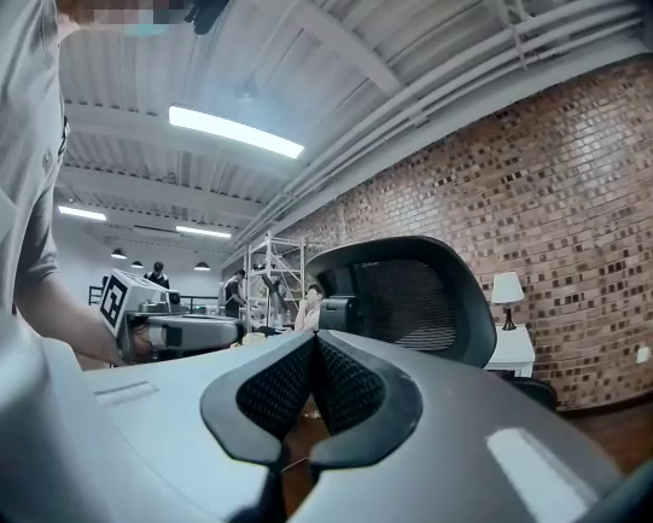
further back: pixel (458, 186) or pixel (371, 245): pixel (458, 186)
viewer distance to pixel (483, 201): 1.14m
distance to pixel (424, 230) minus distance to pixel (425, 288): 1.31m
